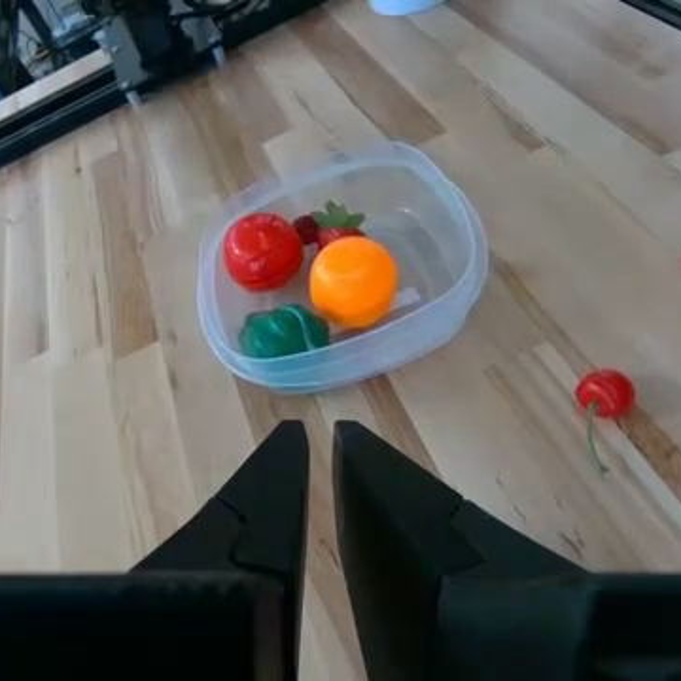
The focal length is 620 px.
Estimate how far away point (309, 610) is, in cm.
29.5
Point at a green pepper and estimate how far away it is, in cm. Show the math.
Pixel: (282, 331)
Edge pixels: (276, 308), (288, 354)
Apparent size = √((288 - 276)² + (354 - 308)²) = 48 px
Actual size ≈ 2.9 cm
Depth = focal length × actual size / apparent size = 620 × 2.9 / 48 = 37.5 cm
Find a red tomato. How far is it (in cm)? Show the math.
Pixel: (260, 250)
Edge pixels: (261, 212), (261, 292)
Apparent size = 292 - 212 = 80 px
Actual size ≈ 5.4 cm
Depth = focal length × actual size / apparent size = 620 × 5.4 / 80 = 41.9 cm
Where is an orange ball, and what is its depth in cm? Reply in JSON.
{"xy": [352, 279], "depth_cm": 35.3}
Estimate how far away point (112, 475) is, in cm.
38.3
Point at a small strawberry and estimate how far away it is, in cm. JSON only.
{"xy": [330, 224], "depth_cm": 42.6}
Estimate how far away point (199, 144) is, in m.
0.58
